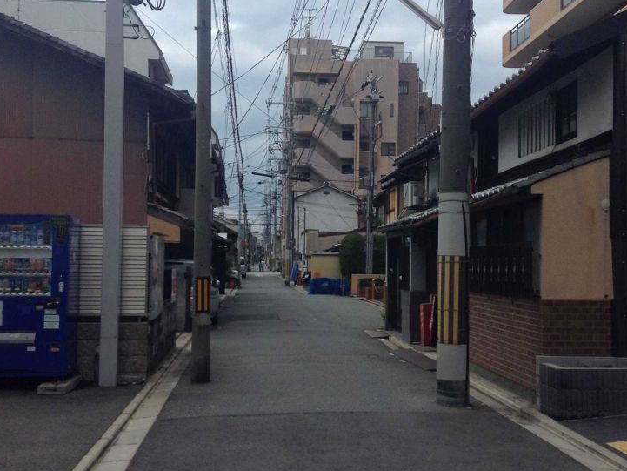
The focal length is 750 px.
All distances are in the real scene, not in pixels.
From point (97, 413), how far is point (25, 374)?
1863mm

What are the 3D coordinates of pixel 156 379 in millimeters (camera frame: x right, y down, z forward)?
(-2617, 2399, 12594)

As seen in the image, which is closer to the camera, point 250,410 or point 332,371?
point 250,410

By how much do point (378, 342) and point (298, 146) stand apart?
1846 inches

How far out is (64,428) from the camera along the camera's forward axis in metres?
8.74

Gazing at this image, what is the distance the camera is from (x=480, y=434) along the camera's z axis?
335 inches

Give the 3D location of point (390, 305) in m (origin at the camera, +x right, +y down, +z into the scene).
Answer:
(2.25, 2.05, 22.05)

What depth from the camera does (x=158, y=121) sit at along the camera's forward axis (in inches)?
625

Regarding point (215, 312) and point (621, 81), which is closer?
point (621, 81)

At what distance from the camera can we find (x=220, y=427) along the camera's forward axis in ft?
29.0

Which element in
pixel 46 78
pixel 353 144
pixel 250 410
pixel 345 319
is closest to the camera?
pixel 250 410

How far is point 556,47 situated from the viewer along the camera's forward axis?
32.2 ft

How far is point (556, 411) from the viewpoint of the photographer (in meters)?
9.14

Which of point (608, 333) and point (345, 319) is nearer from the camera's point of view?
point (608, 333)

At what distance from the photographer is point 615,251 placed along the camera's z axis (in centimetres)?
990

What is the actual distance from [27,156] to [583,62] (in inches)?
367

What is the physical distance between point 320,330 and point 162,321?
7.74 metres

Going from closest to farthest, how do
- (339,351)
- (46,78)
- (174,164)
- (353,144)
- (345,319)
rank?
1. (46,78)
2. (339,351)
3. (174,164)
4. (345,319)
5. (353,144)

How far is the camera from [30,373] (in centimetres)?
1091

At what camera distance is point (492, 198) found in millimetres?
11045

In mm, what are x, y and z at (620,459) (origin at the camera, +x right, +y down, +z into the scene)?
(3068, 2233, 7463)

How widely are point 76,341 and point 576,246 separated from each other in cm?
755

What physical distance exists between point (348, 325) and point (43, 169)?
41.9 ft
